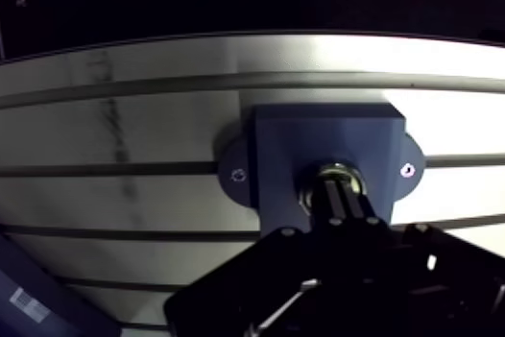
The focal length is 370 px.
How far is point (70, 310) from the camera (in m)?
0.24
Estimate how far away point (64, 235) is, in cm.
23.5
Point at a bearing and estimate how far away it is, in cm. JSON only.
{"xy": [329, 175], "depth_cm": 17.7}
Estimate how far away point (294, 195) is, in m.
0.19
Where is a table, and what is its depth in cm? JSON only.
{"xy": [482, 120], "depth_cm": 20.0}
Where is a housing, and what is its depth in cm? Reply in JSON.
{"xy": [299, 139], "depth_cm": 17.7}
